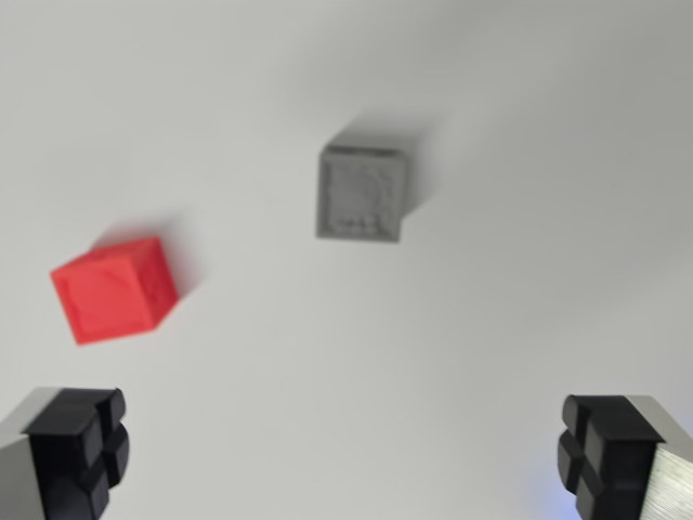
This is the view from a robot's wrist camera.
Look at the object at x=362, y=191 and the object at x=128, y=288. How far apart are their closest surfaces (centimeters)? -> about 12.0 cm
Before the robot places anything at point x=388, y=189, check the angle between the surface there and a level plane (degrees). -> about 4 deg
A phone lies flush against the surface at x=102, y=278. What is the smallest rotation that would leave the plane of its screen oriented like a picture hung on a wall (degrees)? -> about 89 deg
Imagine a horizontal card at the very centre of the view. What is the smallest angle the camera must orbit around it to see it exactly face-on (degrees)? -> about 17 deg
